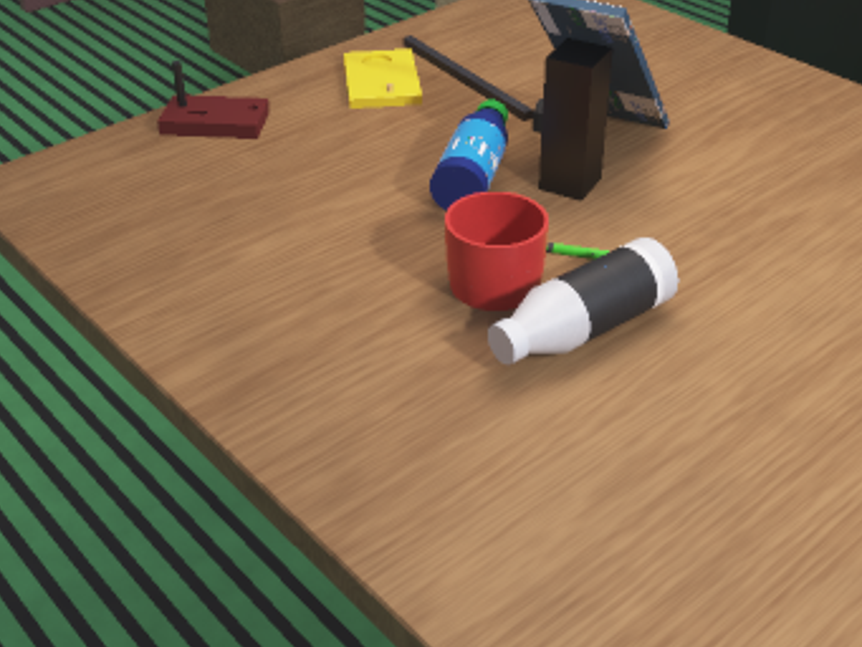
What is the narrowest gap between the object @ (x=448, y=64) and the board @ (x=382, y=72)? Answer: 0.009 m
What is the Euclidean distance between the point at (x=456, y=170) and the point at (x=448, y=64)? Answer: 0.272 m
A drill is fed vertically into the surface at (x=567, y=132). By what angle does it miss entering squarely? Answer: 90°
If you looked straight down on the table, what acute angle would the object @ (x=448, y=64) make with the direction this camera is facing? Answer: 34°
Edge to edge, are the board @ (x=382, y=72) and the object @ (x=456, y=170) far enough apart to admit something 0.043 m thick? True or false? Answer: true
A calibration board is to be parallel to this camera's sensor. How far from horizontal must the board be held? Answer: 52°
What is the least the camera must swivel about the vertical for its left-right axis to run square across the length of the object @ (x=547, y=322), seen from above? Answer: 54°
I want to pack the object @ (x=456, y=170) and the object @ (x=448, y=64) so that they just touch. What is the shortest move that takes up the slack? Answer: 0.039 m
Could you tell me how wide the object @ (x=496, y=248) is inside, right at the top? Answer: 0.072 m
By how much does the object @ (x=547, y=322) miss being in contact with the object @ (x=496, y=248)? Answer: 0.021 m
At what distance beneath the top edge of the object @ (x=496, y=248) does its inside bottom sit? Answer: 0.058 m
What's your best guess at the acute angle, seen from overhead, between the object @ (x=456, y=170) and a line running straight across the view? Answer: 75°
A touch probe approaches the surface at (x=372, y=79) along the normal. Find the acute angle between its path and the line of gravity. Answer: 2°
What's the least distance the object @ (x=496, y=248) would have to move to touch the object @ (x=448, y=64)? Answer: 0.231 m
